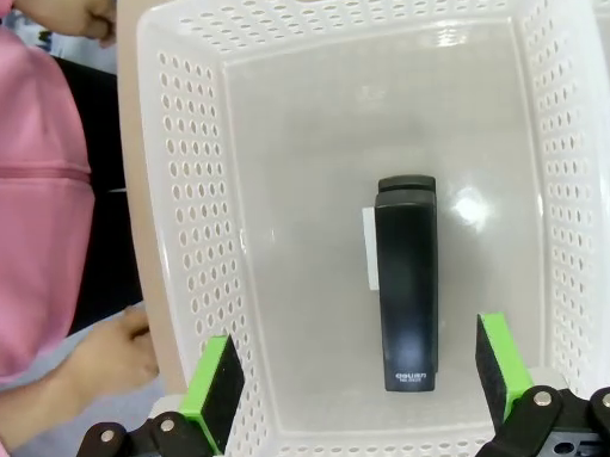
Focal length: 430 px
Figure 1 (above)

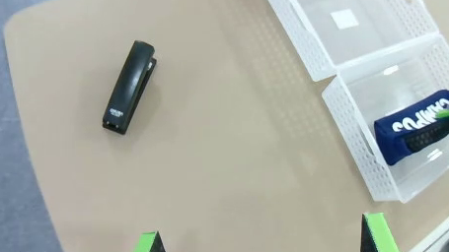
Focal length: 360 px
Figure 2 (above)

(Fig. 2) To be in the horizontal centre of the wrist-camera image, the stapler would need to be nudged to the right.
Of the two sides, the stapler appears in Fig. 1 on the right.
